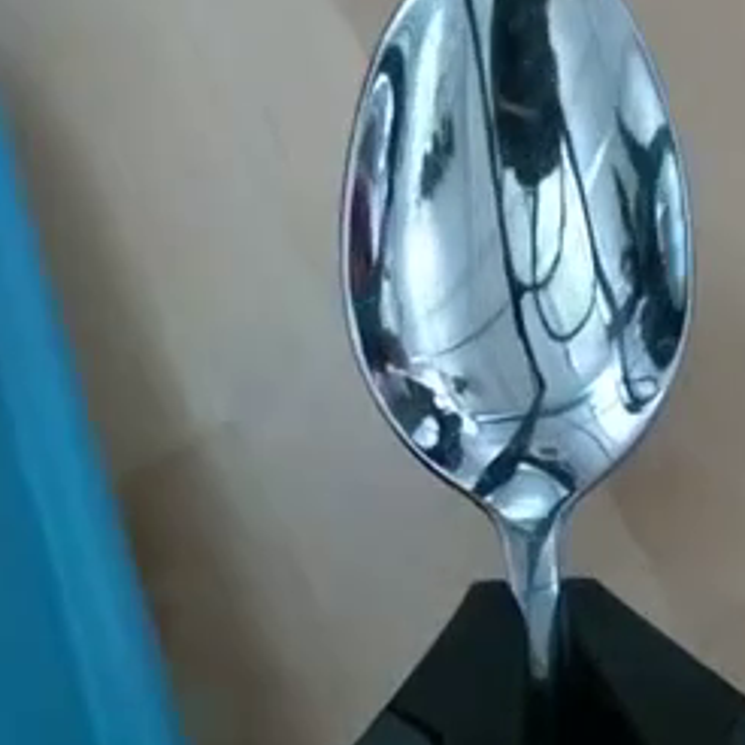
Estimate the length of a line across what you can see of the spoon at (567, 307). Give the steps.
Actual span ≈ 3.5 cm
Edge pixels: (349, 307), (688, 307)
Span in pixels = 688 − 349 = 339 px
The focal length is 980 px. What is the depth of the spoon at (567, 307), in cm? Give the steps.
Depth = focal length × actual span ÷ span in pixels = 980 × 3.5 ÷ 339 = 10.1 cm
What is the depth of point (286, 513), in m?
0.151
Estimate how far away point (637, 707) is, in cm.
7.5
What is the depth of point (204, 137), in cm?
17.8
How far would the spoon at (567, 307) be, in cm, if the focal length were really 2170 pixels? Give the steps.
Depth = focal length × actual span ÷ span in pixels = 2170 × 3.5 ÷ 339 = 22.4 cm
